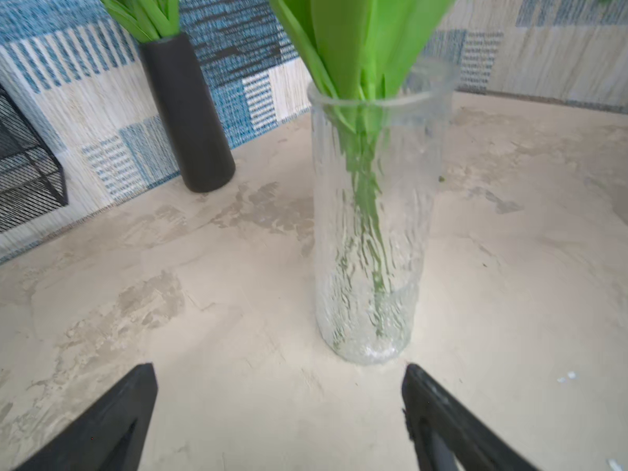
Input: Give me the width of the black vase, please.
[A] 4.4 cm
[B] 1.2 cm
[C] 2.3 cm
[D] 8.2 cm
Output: [D]
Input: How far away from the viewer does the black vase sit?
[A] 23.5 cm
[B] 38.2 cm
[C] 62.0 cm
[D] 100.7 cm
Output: [B]
